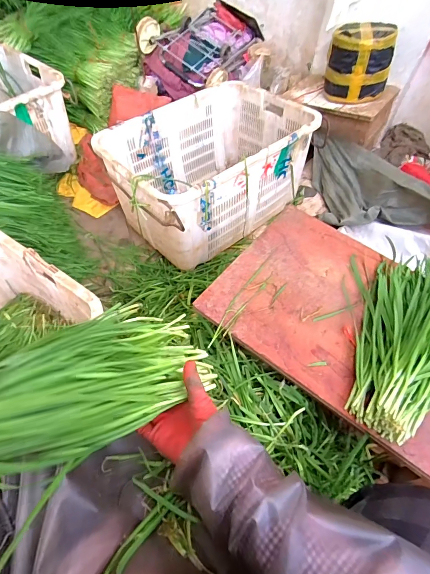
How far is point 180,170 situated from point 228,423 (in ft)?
4.109

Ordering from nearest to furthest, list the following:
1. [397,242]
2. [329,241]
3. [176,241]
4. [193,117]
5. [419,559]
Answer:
[419,559], [329,241], [176,241], [397,242], [193,117]

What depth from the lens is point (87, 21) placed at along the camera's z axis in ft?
5.385

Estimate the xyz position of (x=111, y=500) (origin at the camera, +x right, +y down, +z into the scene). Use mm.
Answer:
(-131, 269, 419)

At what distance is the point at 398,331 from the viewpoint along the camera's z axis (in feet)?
1.941

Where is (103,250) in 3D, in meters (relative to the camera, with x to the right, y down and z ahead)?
(-0.422, -0.138, 1.265)

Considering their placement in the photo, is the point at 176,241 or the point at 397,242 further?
the point at 397,242

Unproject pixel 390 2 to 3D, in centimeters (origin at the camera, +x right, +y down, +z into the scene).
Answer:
(67.1, -109.0, 127.4)

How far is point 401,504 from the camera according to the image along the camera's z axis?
40.6cm

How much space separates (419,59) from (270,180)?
3.179 feet

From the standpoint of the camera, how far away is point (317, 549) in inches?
12.08

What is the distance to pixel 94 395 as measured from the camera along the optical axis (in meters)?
0.331

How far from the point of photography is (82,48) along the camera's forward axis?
1.576 metres

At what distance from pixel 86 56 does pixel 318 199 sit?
1.269 m

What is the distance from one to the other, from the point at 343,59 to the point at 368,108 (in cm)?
20.6

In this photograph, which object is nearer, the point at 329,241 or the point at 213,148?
the point at 329,241

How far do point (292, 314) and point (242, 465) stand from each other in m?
0.337

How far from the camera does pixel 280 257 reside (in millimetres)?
731

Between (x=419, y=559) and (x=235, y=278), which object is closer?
(x=419, y=559)

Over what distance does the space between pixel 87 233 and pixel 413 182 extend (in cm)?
125.5

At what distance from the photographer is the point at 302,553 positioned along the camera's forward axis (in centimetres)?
30.3

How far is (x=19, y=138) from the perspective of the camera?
3.901 feet

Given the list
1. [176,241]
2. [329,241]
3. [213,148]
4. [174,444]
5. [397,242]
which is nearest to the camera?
[174,444]
